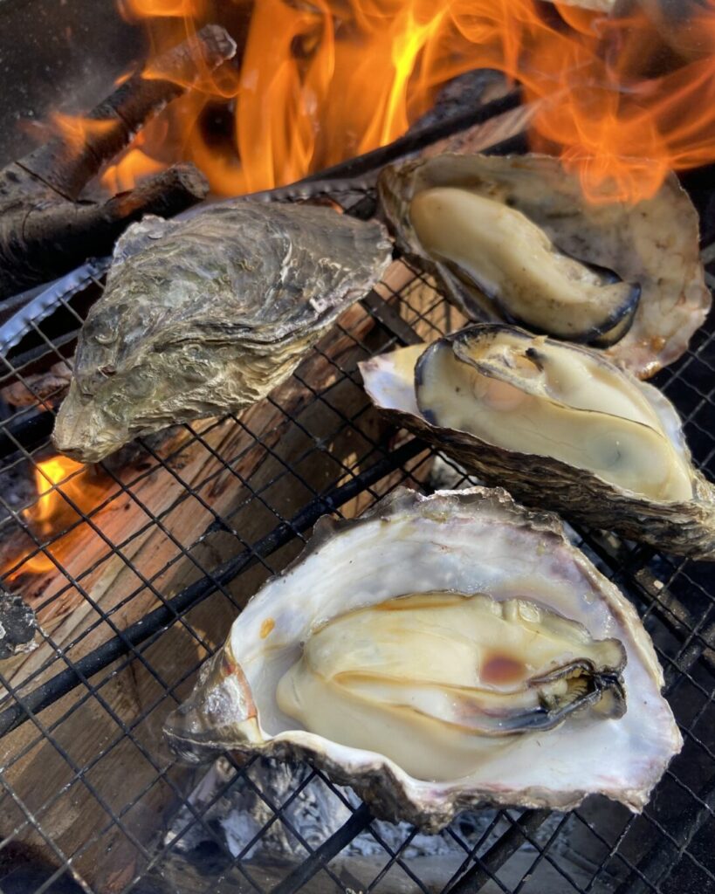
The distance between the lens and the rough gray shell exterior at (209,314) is 12.5 inches.
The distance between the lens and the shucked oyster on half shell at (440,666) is 11.1 inches.
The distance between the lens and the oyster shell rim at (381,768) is 10.2 inches.
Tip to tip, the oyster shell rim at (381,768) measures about 4.3 inches.
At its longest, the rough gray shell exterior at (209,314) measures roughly 4.0 inches.
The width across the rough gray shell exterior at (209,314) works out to 2.2 inches.
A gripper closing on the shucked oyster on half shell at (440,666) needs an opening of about 3.1 inches.
